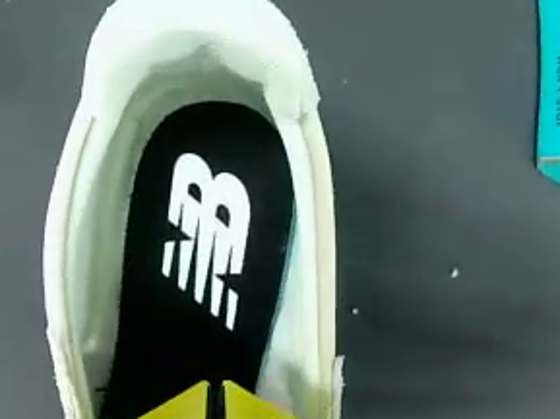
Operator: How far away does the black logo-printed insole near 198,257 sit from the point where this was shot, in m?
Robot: 0.131 m, roughly.
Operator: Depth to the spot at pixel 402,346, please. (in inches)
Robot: Approximately 7.9 in.
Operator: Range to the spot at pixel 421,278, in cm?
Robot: Estimated at 20.2 cm.
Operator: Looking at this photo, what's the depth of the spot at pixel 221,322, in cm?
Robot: I'd estimate 13.2 cm.
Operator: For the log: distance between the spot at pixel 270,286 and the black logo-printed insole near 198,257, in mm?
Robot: ~26 mm
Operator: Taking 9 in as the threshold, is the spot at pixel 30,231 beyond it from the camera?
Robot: Nope.
